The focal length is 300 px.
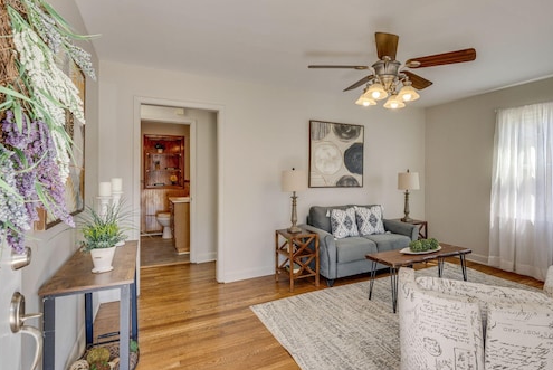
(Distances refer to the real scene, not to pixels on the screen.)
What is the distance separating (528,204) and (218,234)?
421 centimetres

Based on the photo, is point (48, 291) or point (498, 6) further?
point (498, 6)

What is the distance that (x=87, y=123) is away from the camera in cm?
271

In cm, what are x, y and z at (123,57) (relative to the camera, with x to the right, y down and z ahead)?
(-163, -138, 338)

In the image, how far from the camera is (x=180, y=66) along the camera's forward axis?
11.7 ft

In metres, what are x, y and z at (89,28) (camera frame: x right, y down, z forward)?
(-1.59, -1.36, 2.74)

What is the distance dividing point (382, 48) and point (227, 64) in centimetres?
184

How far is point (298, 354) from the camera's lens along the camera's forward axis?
227cm

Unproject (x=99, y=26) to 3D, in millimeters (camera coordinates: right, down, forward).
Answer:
(-1481, -1351, 2681)

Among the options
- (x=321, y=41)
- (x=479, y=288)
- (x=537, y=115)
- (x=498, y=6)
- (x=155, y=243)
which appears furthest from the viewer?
(x=155, y=243)

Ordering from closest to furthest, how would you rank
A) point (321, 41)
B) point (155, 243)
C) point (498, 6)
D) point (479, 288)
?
point (479, 288) < point (498, 6) < point (321, 41) < point (155, 243)

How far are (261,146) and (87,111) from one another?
2041 mm

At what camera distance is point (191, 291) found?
3.66 metres

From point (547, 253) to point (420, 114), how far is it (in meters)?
2.96

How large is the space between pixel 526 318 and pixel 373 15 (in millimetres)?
2194

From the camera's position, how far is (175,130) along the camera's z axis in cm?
704

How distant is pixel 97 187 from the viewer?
3305 millimetres

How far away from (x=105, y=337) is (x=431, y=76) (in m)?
4.31

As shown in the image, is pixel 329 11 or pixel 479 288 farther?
pixel 329 11

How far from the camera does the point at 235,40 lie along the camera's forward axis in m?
2.81

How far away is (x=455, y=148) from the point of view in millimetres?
4770

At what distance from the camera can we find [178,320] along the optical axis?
9.63 ft

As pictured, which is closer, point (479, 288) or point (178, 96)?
point (479, 288)
